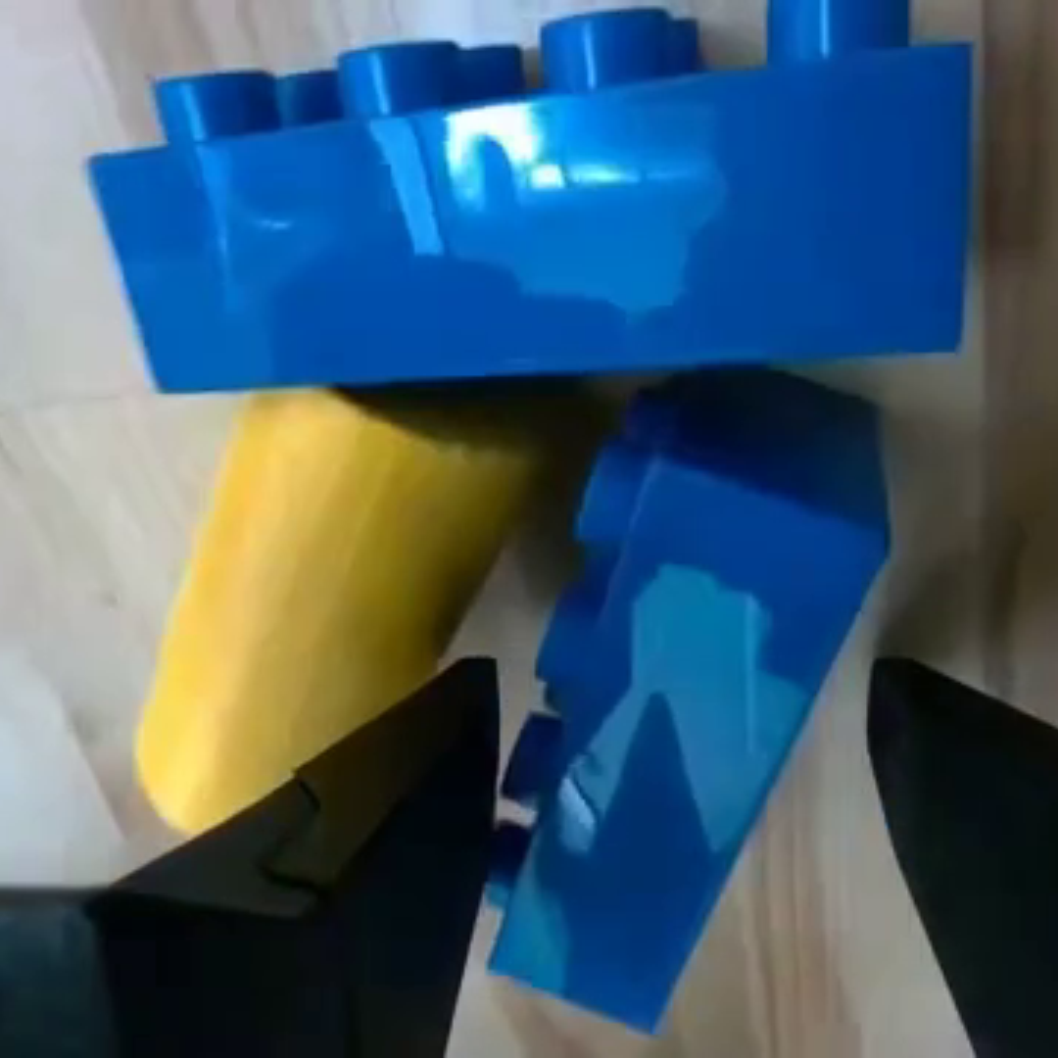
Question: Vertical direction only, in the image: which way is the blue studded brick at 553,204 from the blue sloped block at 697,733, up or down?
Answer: up

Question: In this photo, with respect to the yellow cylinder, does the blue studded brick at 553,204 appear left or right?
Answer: right

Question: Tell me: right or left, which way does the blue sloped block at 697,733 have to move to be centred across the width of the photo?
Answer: left

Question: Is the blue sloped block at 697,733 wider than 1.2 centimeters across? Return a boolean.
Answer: true

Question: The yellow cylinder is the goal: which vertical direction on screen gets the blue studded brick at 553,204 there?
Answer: down

